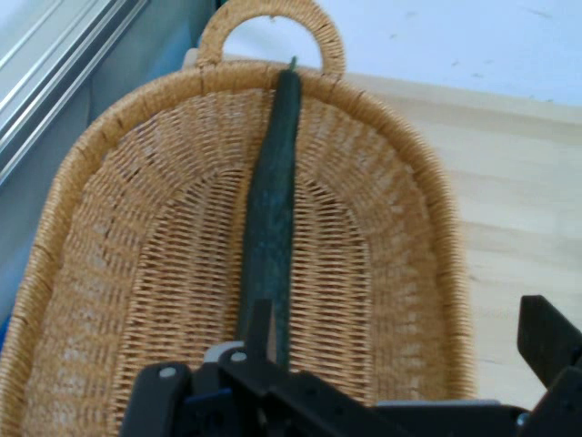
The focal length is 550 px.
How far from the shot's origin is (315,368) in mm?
372

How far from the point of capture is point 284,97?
38.7 cm

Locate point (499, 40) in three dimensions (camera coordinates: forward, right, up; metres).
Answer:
(0.561, 0.210, 0.179)

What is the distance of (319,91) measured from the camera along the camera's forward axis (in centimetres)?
39.9

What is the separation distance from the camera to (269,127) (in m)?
0.383

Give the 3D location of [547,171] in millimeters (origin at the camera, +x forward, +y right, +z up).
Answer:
(486, 224, 41)

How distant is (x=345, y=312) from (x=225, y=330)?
0.278ft

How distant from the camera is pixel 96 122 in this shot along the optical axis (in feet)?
1.199

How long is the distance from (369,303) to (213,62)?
0.205m

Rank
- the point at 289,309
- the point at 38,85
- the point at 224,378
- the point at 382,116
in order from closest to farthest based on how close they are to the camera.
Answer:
the point at 224,378 < the point at 289,309 < the point at 382,116 < the point at 38,85

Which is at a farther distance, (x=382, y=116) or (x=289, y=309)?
(x=382, y=116)

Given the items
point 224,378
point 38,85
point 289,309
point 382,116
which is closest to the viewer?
point 224,378

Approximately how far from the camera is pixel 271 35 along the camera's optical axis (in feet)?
1.673

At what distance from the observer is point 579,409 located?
0.102 metres

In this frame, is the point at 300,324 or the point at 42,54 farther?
the point at 42,54

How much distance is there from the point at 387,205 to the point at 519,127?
18.2cm

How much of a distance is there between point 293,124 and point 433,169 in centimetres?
10.1

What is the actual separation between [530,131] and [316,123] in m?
0.217

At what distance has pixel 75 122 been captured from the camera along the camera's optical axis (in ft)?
1.948

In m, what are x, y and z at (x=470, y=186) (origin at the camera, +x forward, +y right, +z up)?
(0.473, 0.153, 0.027)

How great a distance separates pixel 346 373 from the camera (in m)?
0.372

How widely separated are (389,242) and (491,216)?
11.2 centimetres
